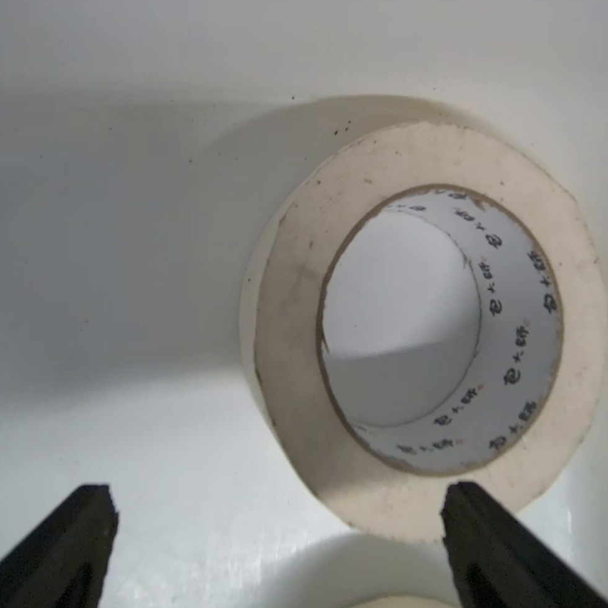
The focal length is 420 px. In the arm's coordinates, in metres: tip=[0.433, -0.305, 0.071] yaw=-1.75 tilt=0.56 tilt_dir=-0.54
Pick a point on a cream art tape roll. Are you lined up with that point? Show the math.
Cream art tape roll: pixel (427, 380)
Spot straight below the gripper: (247, 436)
Offset right in the image ~ 0.070 m
Offset up in the image ~ 0.015 m
Image right, in the arm's axes = (cos(yaw), sin(yaw)) = (cos(-1.75), sin(-1.75)) = (-0.178, -0.984)
Image up, in the arm's axes = (-sin(yaw), cos(yaw)) = (0.984, -0.178)
Move = offset right * image right + offset up * image up = 0.070 * (-0.178, -0.984) + 0.015 * (0.984, -0.178) = (0.002, -0.072) m
Target = tip + move = (0.433, -0.305) + (0.002, -0.072) = (0.435, -0.377) m
Distance to move = sqrt(0.002**2 + (-0.072)**2) = 0.072 m
Lined up (within 0.02 m)? 0.072 >= 0.02, so no
